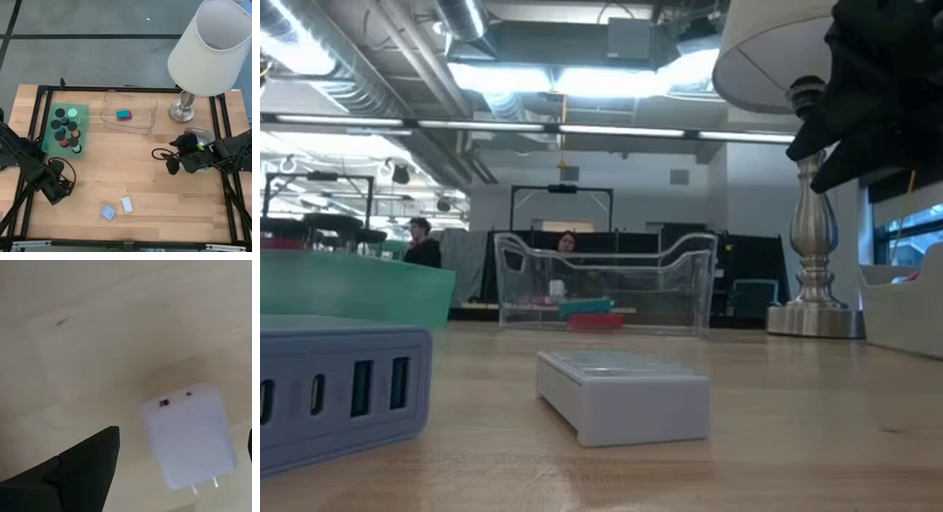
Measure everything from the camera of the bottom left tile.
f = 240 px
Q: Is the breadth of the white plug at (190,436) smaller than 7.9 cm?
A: Yes.
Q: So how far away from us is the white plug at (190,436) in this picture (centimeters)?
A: Somewhere near 11.9 cm.
